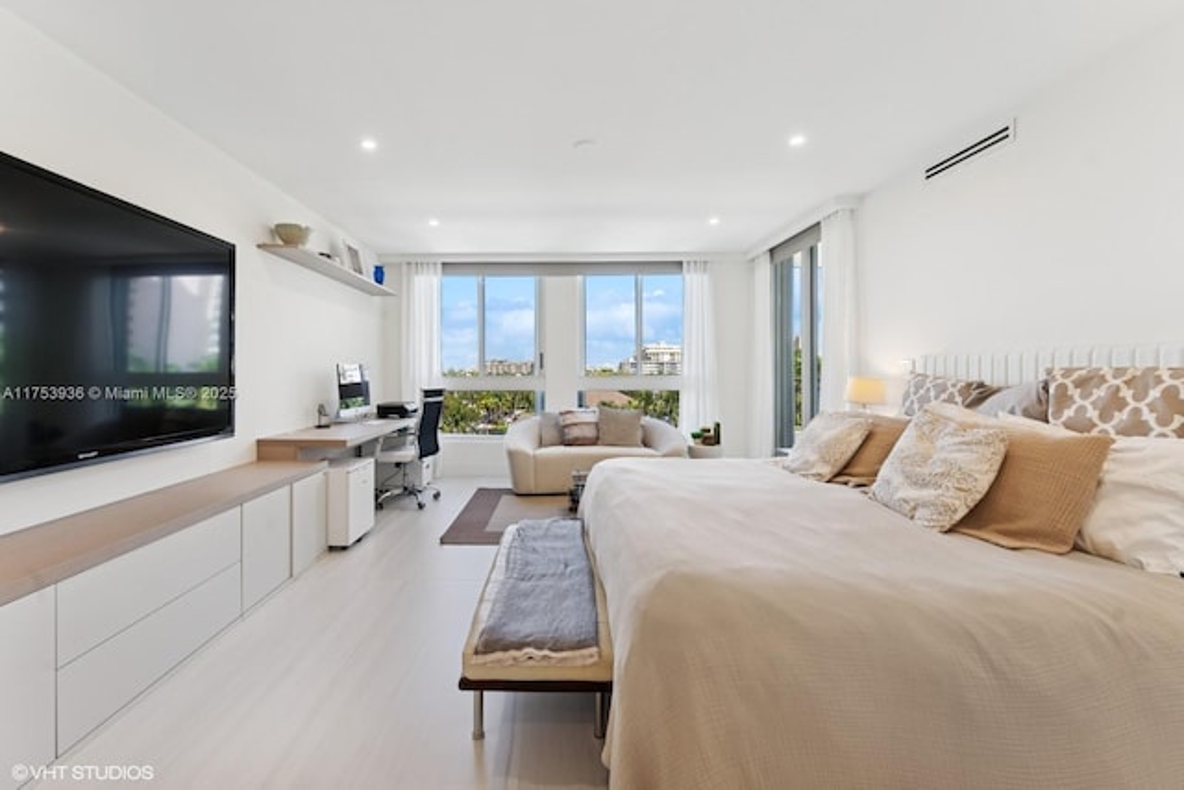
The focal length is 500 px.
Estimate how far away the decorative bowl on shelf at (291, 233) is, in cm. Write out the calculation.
Edges: (272, 230), (310, 236)
Real size ≈ 27.4 cm
Apparent size = √((310 - 272)² + (236 - 230)²) = 38 px
Depth = focal length · real size / apparent size = 500 · 27.4 / 38 = 360.5 cm
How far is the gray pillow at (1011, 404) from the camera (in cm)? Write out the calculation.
Edges: (975, 408), (1047, 408)
Real size ≈ 32.5 cm
Apparent size = 1047 - 975 = 72 px
Depth = focal length · real size / apparent size = 500 · 32.5 / 72 = 225.7 cm
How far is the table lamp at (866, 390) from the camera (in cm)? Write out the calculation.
Edges: (845, 392), (887, 392)
Real size ≈ 29.8 cm
Apparent size = 887 - 845 = 42 px
Depth = focal length · real size / apparent size = 500 · 29.8 / 42 = 354.8 cm
